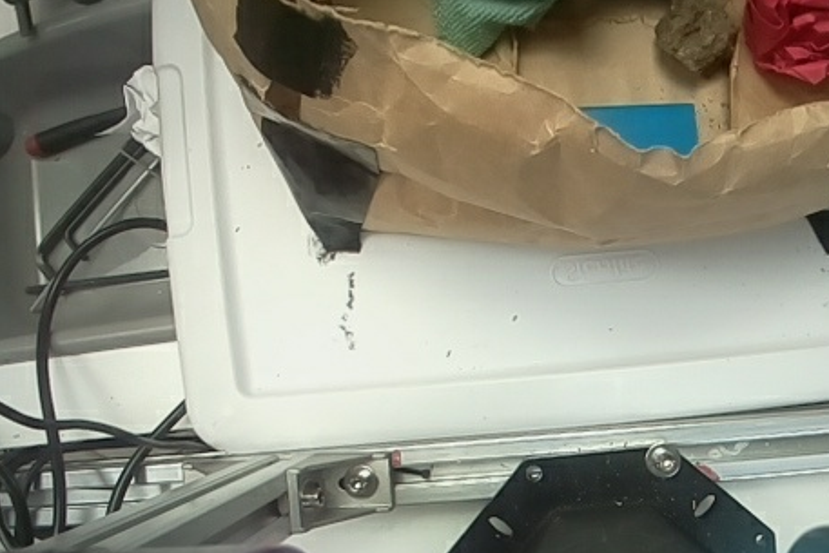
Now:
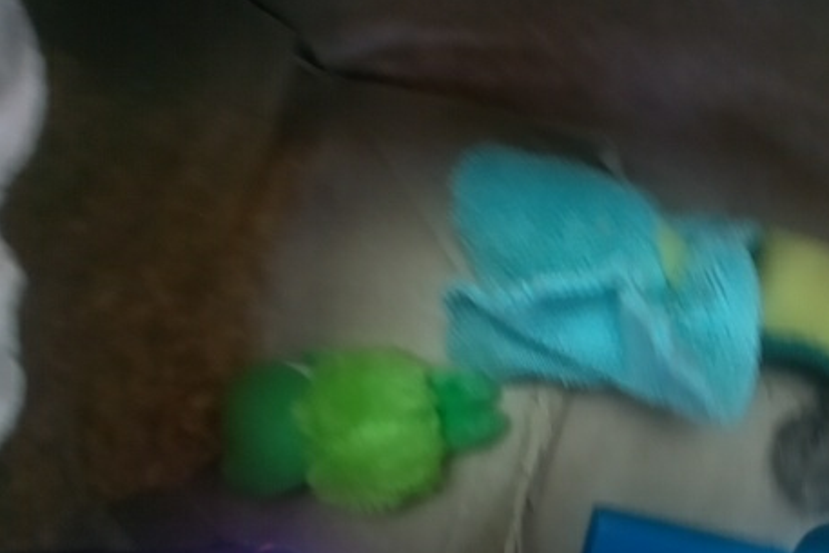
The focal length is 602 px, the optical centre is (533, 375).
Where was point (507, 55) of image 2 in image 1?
out of view
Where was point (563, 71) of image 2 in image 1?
out of view
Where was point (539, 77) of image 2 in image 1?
out of view
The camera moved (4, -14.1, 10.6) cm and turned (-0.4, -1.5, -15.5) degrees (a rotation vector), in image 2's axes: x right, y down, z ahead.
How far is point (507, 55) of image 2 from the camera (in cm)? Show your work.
In image 1: out of view, so can't triangulate
Depth ≈ 16.9 cm
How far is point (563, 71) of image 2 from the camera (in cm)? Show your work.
In image 1: out of view, so can't triangulate
Depth ≈ 17.1 cm
